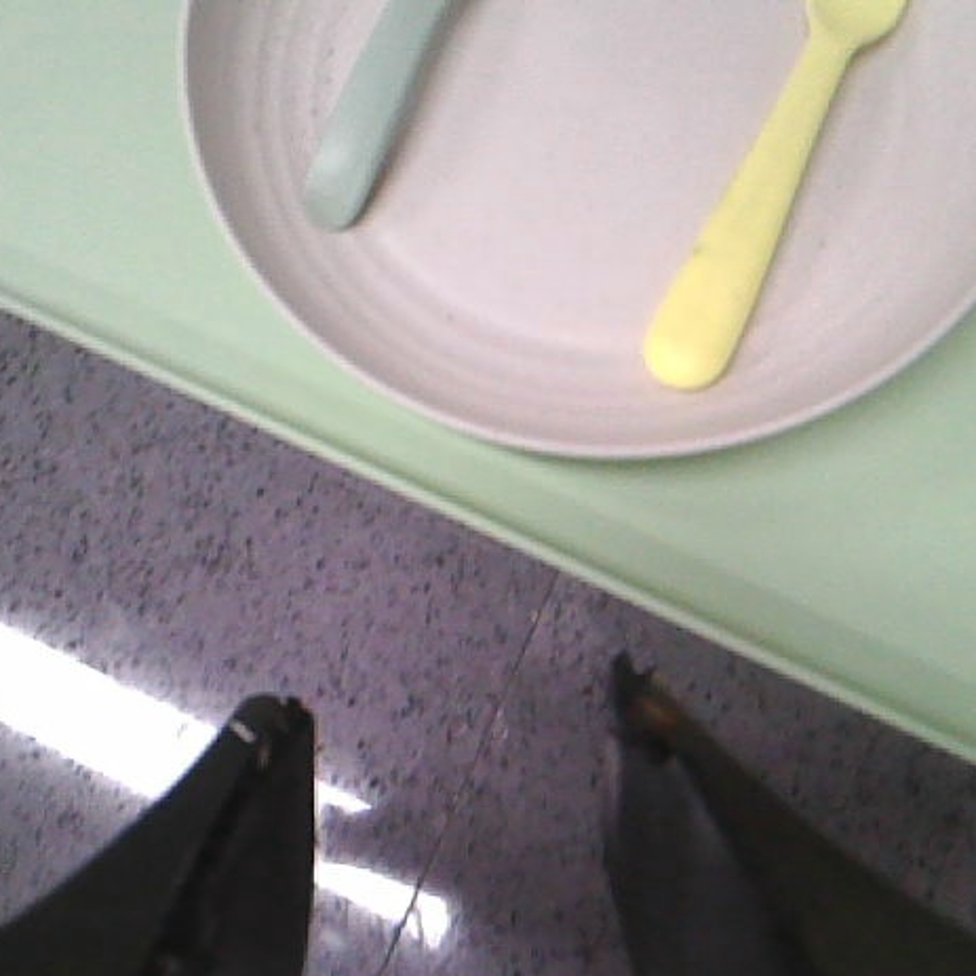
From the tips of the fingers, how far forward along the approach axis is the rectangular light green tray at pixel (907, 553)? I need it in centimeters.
The rectangular light green tray at pixel (907, 553) is 14.1 centimeters ahead.
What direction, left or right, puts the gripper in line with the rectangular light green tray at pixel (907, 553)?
right
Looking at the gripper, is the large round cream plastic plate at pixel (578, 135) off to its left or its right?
Hmm, right.
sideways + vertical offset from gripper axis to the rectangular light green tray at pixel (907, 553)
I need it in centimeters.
In the tool frame, pointing the fingers straight at the rectangular light green tray at pixel (907, 553) calls for a shift of 11.4 centimeters to the right and 3.8 centimeters down.
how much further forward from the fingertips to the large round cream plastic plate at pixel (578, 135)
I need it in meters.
0.211 meters from the fingertips.
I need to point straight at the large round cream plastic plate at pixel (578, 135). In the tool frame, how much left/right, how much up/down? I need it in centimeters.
The sideways and vertical offset from the gripper's axis to the large round cream plastic plate at pixel (578, 135) is 3.6 centimeters to the right and 5.9 centimeters up.
